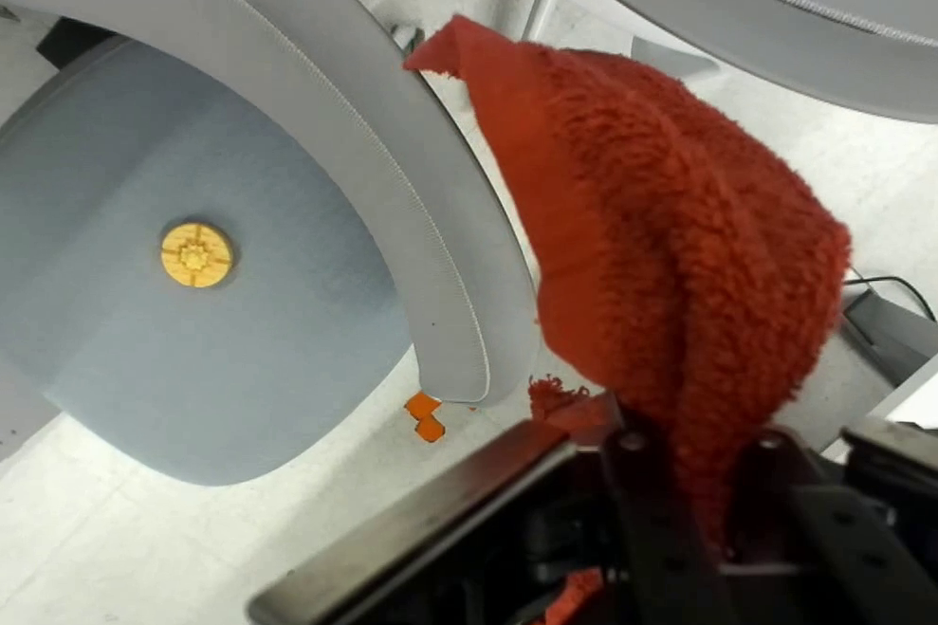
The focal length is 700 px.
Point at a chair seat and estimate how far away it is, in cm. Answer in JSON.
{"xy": [128, 359], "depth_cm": 80.9}
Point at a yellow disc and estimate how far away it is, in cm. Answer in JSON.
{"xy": [195, 255], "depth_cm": 75.6}
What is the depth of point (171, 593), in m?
1.41
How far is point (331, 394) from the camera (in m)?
0.84
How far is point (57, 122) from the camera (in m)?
0.71
